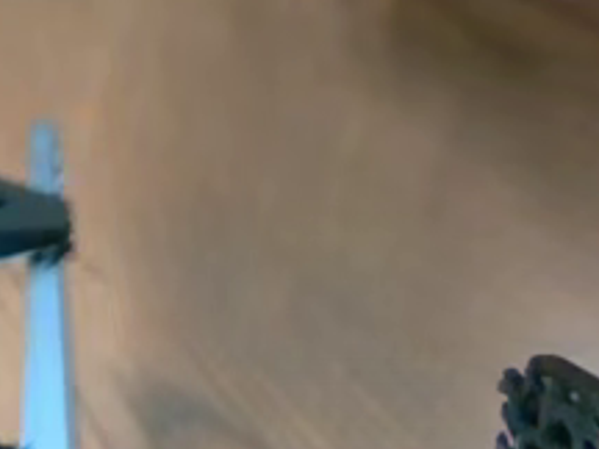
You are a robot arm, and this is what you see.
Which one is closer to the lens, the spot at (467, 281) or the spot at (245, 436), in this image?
spot at (467, 281)
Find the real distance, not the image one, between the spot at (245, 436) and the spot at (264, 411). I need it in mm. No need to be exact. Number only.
16
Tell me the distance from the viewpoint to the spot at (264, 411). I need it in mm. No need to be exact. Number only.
385
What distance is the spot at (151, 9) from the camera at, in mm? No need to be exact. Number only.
466
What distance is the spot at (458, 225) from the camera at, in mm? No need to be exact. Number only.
325
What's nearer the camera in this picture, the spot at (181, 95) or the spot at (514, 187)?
spot at (514, 187)
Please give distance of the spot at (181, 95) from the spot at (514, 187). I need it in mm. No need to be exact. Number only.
188
